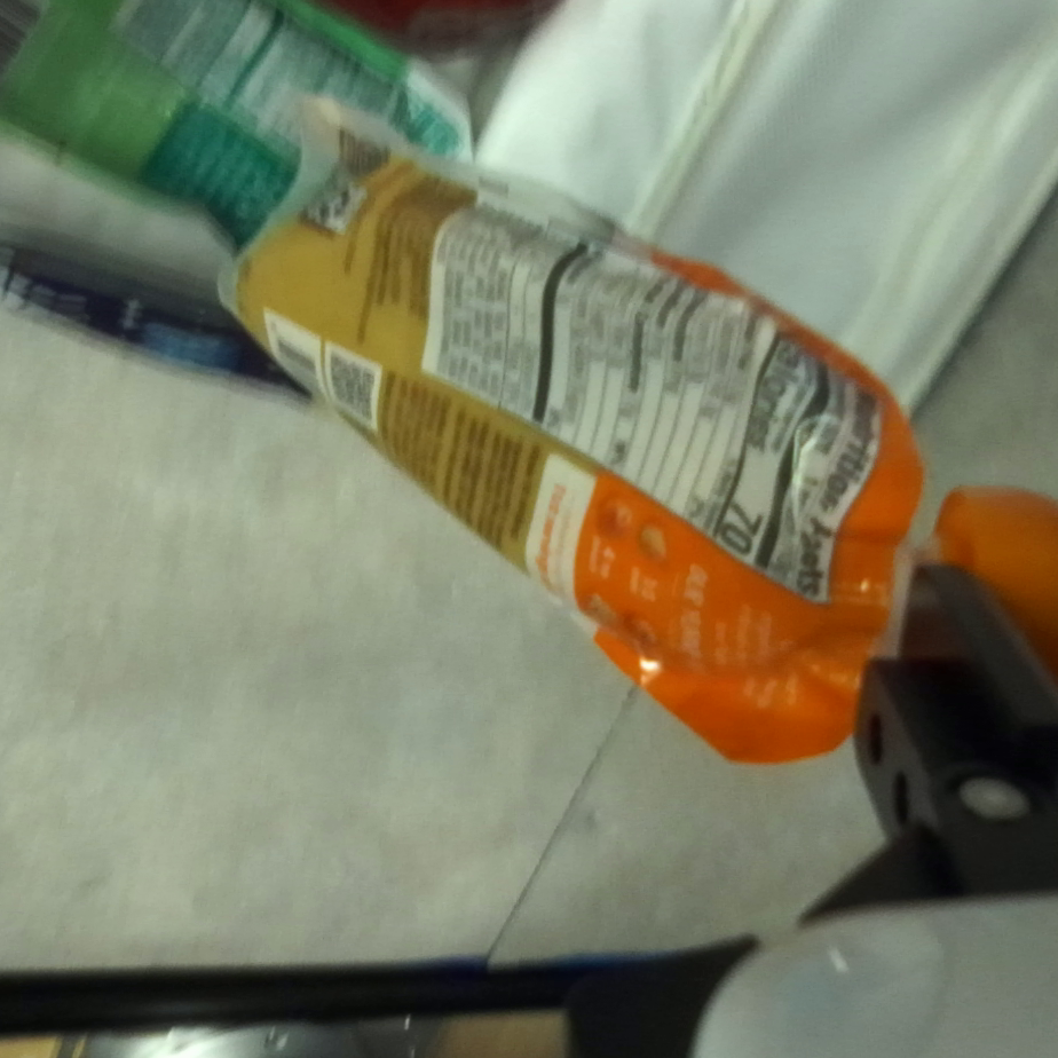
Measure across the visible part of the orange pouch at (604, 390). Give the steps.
Physical span ~ 5.4 cm
Edges: (479, 538), (710, 267)
Span in the image = sqrt((710 - 479)**2 + (538 - 267)**2) = 356 px
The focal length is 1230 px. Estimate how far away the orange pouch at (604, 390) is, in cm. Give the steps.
Distance from the camera = focal length * physical span / span in the image = 1230 * 5.4 / 356 = 18.7 cm
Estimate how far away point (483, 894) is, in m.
0.58
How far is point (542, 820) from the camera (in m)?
0.56
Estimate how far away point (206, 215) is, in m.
0.33
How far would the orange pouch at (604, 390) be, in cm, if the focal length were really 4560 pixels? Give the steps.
Distance from the camera = focal length * physical span / span in the image = 4560 * 5.4 / 356 = 69.2 cm
